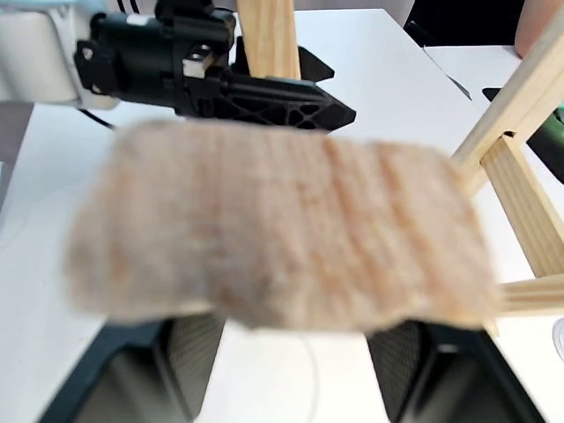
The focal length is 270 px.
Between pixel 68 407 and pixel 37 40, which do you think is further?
pixel 37 40

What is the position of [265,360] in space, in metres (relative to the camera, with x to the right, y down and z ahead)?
(-0.018, 0.119, 0.233)

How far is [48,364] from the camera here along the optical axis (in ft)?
0.72

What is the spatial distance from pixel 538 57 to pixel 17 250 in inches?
17.26

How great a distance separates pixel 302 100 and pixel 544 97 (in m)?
0.14

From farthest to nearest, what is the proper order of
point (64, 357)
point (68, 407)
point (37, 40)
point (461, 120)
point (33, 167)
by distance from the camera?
point (461, 120) → point (33, 167) → point (64, 357) → point (37, 40) → point (68, 407)

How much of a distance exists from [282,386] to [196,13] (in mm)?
263

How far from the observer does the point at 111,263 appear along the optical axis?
5.8cm

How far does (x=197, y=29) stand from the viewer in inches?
5.33

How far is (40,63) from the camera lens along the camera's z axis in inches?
5.44

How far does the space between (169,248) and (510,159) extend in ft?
0.67

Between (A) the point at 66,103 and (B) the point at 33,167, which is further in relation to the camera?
(B) the point at 33,167

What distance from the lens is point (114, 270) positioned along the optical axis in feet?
0.19

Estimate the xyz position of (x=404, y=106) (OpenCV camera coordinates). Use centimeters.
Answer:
(18.9, -19.0, 43.0)

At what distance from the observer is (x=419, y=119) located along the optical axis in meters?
0.42

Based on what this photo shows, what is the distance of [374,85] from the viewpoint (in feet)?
1.48

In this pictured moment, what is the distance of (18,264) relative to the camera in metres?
0.26
